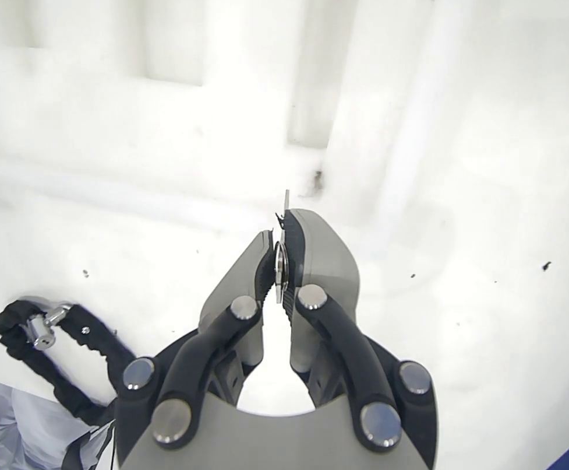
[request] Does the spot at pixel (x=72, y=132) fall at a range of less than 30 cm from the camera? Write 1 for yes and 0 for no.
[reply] 1
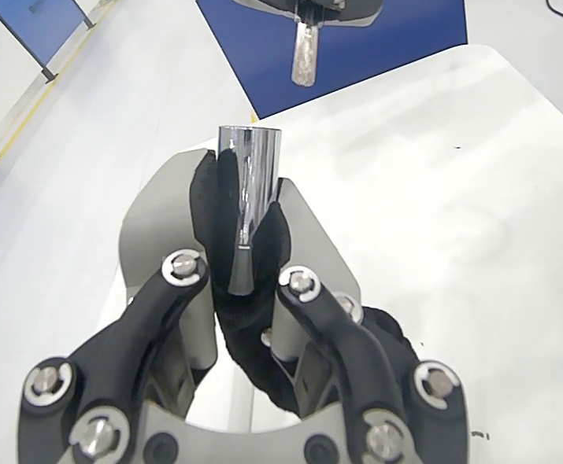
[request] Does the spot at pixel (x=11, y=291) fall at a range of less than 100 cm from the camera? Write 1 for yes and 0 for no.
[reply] 0
